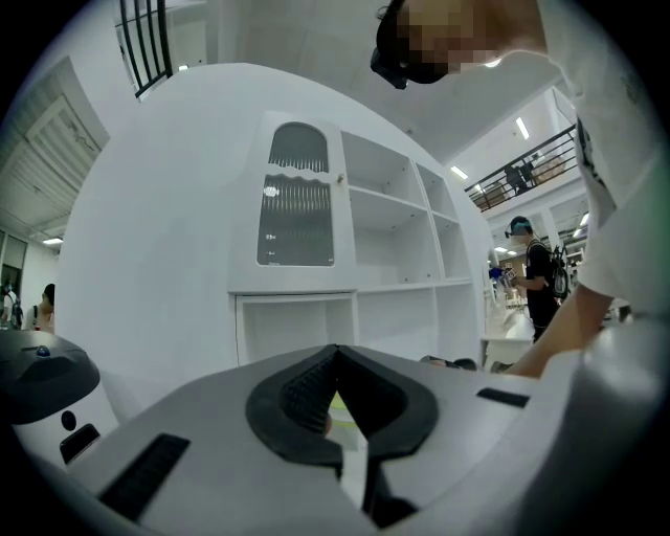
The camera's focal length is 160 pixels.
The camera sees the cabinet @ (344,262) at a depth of 15.6 inches.
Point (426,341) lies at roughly 31.3 inches from the camera.
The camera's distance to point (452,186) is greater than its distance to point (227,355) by 39.6 inches.
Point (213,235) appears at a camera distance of 20.3 inches.
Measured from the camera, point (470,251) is 49.4 inches away.
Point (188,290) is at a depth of 17.7 inches.
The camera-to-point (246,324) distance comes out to 13.1 inches.
